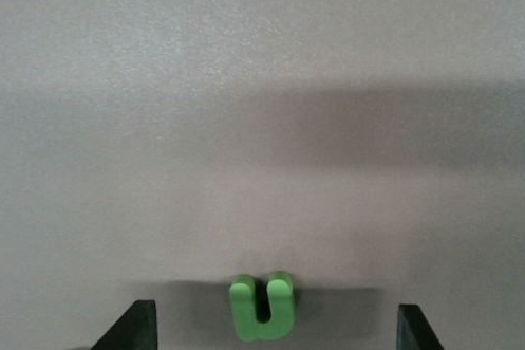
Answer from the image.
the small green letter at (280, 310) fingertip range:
0.011 meters
